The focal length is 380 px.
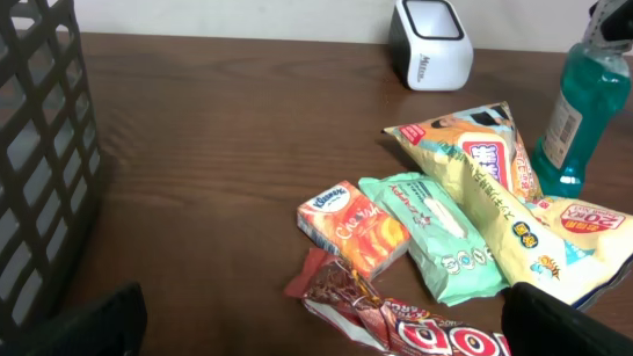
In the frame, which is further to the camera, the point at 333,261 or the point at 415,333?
the point at 333,261

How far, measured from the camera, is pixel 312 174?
36.2 cm

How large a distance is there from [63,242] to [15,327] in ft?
0.195

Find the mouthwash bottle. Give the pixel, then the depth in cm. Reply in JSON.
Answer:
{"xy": [575, 117], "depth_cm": 31.1}

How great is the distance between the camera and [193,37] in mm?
569

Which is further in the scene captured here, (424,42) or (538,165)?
(424,42)

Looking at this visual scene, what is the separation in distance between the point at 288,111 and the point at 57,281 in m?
0.280

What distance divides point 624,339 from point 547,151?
12.90 inches

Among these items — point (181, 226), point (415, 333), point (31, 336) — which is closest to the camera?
point (31, 336)

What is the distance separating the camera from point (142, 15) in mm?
547

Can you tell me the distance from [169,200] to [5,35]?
0.605 feet

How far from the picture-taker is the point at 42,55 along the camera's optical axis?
0.649 ft

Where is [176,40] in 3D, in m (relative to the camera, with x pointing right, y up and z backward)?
(-0.208, 0.206, -0.557)

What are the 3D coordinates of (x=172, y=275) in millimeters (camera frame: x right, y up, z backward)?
(-102, -69, -269)

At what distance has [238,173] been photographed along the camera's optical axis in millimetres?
355

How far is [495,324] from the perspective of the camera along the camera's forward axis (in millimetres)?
262

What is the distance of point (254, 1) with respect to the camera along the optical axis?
0.550m

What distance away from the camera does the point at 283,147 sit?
0.388 meters
